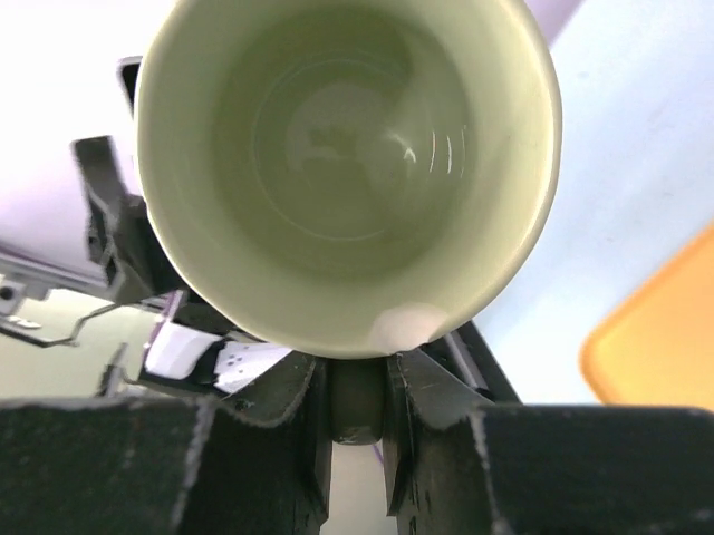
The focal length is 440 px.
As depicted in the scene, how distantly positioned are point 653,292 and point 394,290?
0.36 m

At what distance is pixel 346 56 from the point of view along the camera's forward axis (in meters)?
0.14

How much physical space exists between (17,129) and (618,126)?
0.77 meters

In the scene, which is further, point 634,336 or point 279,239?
point 634,336

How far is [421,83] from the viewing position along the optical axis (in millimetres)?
138

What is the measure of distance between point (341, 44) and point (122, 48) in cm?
56.0

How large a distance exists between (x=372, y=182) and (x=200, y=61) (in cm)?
7.1

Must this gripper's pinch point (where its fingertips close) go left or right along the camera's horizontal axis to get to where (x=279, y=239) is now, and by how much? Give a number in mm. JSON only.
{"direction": "left", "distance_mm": 27}

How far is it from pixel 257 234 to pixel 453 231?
0.206 feet

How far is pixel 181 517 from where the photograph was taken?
0.097ft

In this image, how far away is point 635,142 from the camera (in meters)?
0.46

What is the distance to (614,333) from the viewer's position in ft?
1.33

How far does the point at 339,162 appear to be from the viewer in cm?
15.8

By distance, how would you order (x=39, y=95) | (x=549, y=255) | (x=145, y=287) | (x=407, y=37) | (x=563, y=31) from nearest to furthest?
(x=407, y=37) < (x=145, y=287) < (x=549, y=255) < (x=39, y=95) < (x=563, y=31)

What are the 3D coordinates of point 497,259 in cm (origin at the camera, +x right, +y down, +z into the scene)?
(3.5, -0.3, 11.2)

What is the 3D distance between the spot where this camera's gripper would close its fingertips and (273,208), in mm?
49

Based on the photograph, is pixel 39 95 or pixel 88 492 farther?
pixel 39 95

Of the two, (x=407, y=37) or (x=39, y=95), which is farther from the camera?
(x=39, y=95)

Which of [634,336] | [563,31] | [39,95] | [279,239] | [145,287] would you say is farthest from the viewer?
[563,31]

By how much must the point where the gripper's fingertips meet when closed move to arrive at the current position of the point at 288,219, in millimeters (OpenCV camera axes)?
(-25, -35, 8)

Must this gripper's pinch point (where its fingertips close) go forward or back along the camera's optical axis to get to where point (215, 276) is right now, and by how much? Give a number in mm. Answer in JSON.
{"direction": "back", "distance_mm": 40}

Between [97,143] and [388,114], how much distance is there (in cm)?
20.3

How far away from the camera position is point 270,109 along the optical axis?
0.14m

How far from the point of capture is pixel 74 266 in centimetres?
74.0

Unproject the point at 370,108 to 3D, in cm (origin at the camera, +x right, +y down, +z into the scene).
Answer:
(0.3, -5.6, 15.2)

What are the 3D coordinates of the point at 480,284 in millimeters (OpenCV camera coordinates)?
(30, 4, 112)

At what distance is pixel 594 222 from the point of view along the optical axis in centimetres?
47.0
